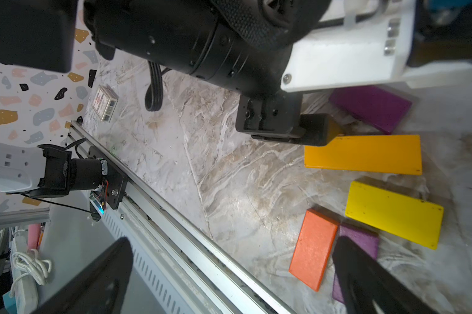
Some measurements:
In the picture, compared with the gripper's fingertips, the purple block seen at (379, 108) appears higher.
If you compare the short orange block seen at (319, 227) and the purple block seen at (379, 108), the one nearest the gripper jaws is the short orange block.
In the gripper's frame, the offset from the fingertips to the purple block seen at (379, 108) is 0.127 m right, 0.021 m up and 0.110 m forward.
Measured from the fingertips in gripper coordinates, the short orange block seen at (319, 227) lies 0.080 m right, 0.078 m down and 0.075 m forward.
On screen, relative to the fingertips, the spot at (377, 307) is lower.
